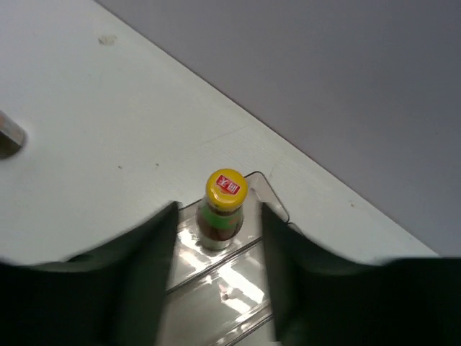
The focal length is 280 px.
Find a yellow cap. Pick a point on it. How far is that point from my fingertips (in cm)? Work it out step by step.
Where the fingertips would meet: at (218, 208), depth ≈ 14.9 cm
Yellow cap: at (226, 185), depth ≈ 22.2 cm
Forward = object depth − fingertip depth = 22.2 − 14.9 = 7.3 cm
Right of the fingertips ≈ 0.3 cm
Down from the fingertips ≈ -1.0 cm
Distance = √(forward² + right² + down²) = √(7.3² + 0.3² + (-1.0)²) = 7.4 cm
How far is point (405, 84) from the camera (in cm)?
26.7
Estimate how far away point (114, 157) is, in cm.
42.5
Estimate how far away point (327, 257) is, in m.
0.079
